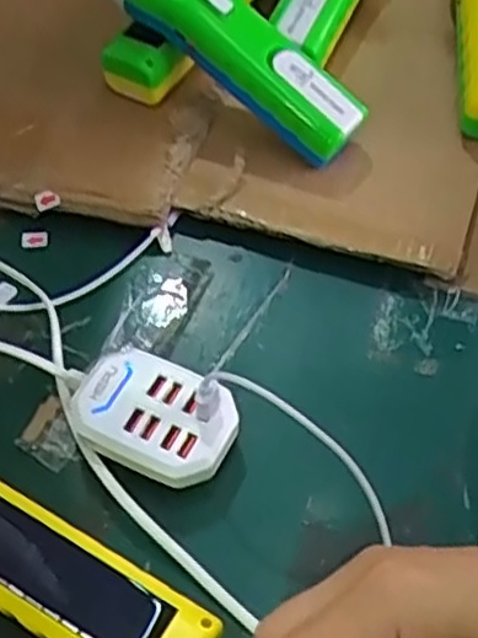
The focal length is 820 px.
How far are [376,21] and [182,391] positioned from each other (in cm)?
34.3

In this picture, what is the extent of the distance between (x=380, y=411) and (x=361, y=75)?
277mm

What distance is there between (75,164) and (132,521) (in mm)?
227

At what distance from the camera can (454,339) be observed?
0.431 meters

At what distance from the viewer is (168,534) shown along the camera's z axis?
363 millimetres

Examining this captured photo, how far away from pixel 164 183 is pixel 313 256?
95 millimetres

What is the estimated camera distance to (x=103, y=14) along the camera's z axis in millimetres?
534

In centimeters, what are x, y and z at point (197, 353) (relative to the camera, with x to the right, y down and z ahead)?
(-2.2, 1.8, 43.0)

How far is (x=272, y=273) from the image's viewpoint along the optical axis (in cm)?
46.0

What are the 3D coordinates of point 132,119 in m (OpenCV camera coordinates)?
(-0.065, -0.121, 0.511)

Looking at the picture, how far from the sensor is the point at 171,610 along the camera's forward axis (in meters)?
0.323

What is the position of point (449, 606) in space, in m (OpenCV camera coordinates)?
(0.068, 0.094, 0.263)

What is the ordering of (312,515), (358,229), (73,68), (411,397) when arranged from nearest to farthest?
1. (312,515)
2. (411,397)
3. (358,229)
4. (73,68)

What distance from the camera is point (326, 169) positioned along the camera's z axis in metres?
0.481

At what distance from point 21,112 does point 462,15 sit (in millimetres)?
290

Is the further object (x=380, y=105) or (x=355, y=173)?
(x=380, y=105)

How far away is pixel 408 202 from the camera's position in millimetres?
465

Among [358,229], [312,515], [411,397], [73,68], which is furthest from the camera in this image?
[73,68]

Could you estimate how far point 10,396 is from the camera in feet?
1.379

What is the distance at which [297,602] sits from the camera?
0.954ft

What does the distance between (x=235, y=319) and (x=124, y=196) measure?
0.097m

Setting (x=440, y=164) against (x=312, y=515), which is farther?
(x=440, y=164)
